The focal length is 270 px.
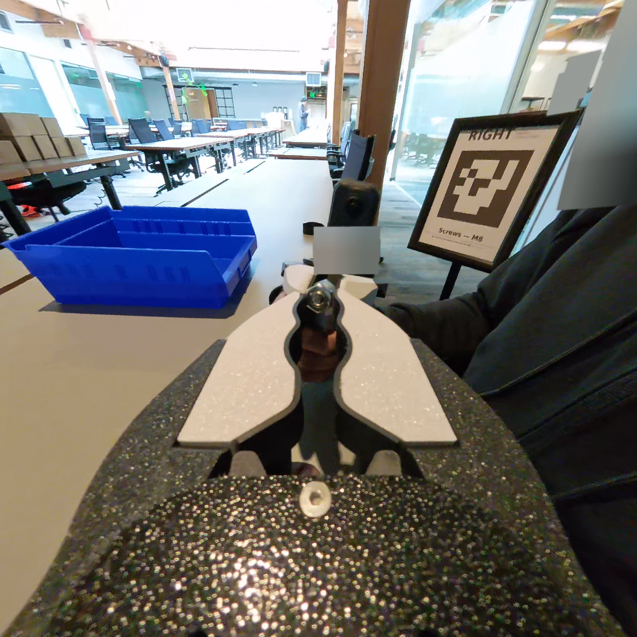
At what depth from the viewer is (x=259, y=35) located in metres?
4.827

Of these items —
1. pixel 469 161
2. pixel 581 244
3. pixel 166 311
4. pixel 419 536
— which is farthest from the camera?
pixel 469 161

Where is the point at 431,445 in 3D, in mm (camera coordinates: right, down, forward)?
(27, 30, 64)

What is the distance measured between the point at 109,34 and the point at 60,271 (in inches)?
286.81

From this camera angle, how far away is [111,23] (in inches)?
179.74

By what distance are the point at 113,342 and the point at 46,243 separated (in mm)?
217

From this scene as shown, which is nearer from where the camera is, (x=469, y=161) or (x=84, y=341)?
(x=84, y=341)

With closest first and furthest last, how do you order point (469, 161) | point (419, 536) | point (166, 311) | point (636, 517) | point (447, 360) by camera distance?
point (419, 536), point (636, 517), point (447, 360), point (166, 311), point (469, 161)

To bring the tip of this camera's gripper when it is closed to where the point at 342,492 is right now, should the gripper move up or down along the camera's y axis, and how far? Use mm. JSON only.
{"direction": "down", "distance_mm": 43}

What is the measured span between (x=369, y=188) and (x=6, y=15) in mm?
8074

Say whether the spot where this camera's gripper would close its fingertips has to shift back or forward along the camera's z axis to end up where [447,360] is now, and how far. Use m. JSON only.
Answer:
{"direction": "forward", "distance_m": 0.197}

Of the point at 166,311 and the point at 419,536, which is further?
the point at 166,311

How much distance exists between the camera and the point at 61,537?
0.192 m

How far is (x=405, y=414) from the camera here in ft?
0.231

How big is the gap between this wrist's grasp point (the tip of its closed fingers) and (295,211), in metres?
0.918

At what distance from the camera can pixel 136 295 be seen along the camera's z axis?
0.417 meters

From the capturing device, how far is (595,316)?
0.593 ft

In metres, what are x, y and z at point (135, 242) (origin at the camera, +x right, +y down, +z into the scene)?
(-0.385, -0.160, 0.562)

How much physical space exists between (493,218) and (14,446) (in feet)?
2.668

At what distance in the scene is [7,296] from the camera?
0.442 metres

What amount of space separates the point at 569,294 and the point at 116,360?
1.539ft

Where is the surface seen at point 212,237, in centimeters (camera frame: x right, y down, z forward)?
(-21.8, -16.7, 54.9)

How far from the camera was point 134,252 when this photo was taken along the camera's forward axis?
36.0 cm

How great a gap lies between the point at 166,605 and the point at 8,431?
1.168 feet

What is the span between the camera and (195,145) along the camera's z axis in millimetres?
3651

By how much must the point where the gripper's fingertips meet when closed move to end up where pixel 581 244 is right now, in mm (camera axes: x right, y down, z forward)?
(219, -52, 79)
